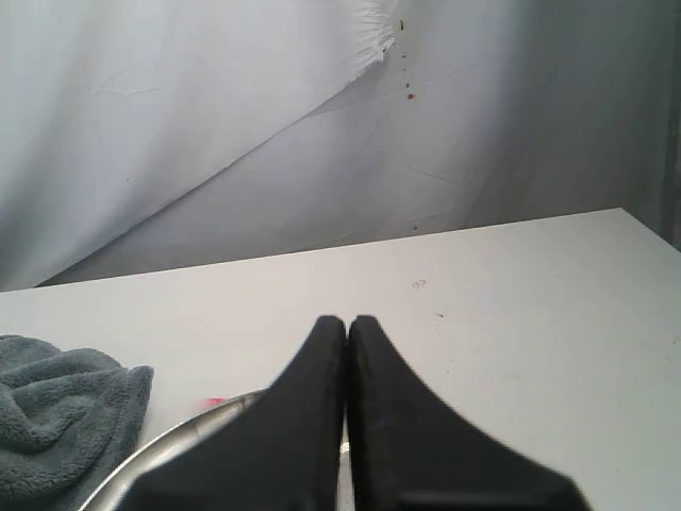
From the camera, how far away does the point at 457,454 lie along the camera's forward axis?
0.206 ft

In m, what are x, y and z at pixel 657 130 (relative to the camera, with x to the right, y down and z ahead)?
(0.525, -0.171, 0.875)

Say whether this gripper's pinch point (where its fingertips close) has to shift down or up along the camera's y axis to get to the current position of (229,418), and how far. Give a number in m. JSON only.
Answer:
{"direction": "down", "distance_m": 0.114}

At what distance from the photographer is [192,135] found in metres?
0.929

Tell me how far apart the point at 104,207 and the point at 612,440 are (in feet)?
2.964

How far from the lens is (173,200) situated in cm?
98.1

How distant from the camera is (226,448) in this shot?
0.064 metres

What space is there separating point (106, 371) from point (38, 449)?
8.7 cm

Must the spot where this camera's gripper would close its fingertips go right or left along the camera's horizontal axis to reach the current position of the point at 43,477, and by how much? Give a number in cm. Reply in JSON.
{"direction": "left", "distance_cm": 20.1}

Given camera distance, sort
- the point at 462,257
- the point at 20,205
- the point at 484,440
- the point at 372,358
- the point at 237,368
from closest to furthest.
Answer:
the point at 484,440
the point at 372,358
the point at 237,368
the point at 462,257
the point at 20,205

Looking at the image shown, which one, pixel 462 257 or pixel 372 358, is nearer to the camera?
pixel 372 358

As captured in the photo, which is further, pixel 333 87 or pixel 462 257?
pixel 333 87

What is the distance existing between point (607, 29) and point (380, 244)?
19.82 inches

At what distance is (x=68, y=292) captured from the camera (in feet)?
2.336

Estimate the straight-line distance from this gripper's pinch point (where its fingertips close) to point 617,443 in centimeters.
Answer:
31.8

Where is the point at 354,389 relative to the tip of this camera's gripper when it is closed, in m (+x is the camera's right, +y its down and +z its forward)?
(0.001, -0.005, -0.024)

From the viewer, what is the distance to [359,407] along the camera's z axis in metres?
0.087

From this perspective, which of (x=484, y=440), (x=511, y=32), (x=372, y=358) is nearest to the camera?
(x=484, y=440)

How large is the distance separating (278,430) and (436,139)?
87.4cm

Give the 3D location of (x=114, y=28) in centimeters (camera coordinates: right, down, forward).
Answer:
(-36.4, -33.3, 85.8)

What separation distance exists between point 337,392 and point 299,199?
2.908ft

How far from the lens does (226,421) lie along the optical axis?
1.374 feet

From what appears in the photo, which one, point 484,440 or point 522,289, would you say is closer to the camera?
point 484,440

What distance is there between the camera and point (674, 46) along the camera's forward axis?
0.829 meters

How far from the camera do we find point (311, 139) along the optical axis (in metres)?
0.919

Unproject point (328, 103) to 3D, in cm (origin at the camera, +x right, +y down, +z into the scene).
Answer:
(-1.9, -22.1, 89.3)

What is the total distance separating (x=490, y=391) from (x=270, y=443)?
388 mm
